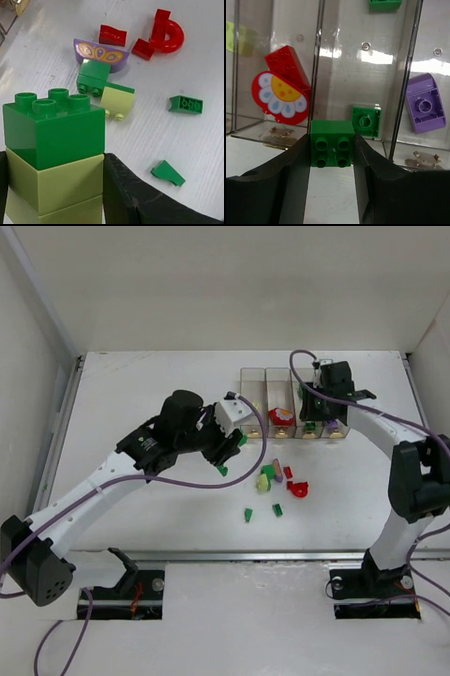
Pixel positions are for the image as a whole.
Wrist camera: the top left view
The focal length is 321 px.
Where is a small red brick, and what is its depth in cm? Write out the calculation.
Pixel: (113, 34)
Edges: (99, 33), (126, 37)
Size in pixels = √((126 − 99)² + (37 − 33)²) = 27 px
Real size ≈ 3.2 cm
Distance from the camera = focal length × real size / size in pixels = 321 × 3.2 / 27 = 38.0 cm
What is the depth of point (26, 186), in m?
0.129
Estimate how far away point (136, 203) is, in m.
0.085
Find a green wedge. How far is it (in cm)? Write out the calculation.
Pixel: (167, 172)
Edges: (156, 165), (178, 187)
Size in pixels = √((178 − 156)² + (187 − 165)²) = 31 px
Real size ≈ 3.3 cm
Distance from the camera = focal length × real size / size in pixels = 321 × 3.3 / 31 = 34.2 cm
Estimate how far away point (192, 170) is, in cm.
35.5
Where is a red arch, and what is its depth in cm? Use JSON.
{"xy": [168, 34], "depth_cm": 37.3}
